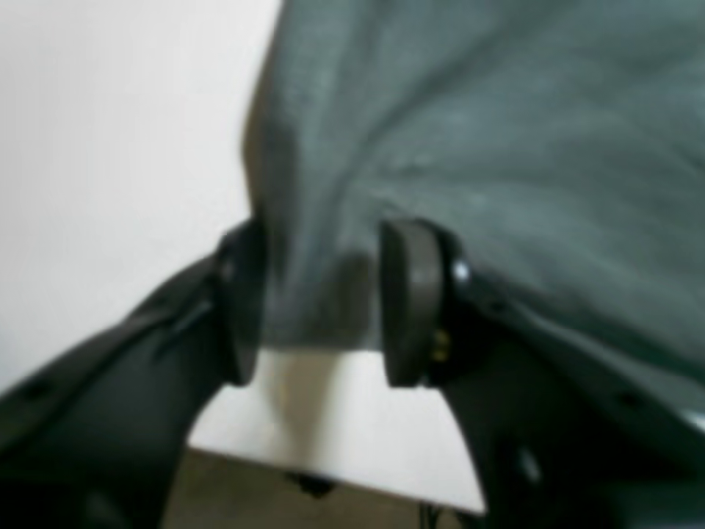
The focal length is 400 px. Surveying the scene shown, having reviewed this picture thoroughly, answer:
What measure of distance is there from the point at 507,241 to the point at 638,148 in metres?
0.065

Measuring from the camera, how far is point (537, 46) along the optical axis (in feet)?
0.489

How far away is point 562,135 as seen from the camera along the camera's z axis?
0.154 meters

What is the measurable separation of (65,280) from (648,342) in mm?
206

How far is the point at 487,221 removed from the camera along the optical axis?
146 millimetres

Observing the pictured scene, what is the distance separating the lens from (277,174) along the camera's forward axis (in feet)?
0.423

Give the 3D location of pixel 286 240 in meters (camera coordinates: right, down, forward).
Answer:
(-0.022, -0.008, 0.128)

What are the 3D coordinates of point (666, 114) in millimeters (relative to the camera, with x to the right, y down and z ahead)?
(119, -57, 158)

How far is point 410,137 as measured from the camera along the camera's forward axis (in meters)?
0.141

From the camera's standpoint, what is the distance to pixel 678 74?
15.8cm

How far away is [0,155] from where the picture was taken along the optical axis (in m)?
0.115

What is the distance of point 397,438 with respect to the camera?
161 mm

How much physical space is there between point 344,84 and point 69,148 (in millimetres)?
90

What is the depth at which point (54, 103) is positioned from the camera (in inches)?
4.66

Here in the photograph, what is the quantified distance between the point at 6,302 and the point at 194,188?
69 millimetres

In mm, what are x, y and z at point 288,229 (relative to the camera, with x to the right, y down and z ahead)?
(-21, -11, 128)

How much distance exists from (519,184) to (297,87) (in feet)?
0.287
